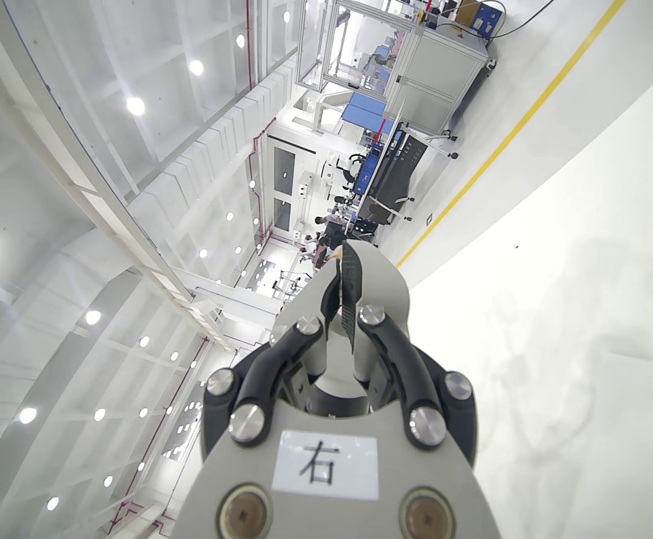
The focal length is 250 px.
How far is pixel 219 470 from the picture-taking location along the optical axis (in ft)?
0.20

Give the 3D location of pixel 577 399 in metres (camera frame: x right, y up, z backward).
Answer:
(0.248, -0.140, -0.211)

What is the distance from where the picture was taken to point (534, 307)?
0.968 ft

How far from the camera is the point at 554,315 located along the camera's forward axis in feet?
0.87

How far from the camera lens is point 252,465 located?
0.06 metres

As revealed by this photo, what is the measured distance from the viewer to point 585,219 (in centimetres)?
26.6

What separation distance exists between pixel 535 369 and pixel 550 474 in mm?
105

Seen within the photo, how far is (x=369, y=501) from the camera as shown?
0.06 metres

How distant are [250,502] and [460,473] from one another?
0.176 feet

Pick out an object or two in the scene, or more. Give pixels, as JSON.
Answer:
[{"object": "key", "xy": [335, 285]}]

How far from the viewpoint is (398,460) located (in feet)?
0.20

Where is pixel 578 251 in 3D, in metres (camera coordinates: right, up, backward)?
(0.297, 0.005, -0.261)

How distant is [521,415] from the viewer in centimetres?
26.1
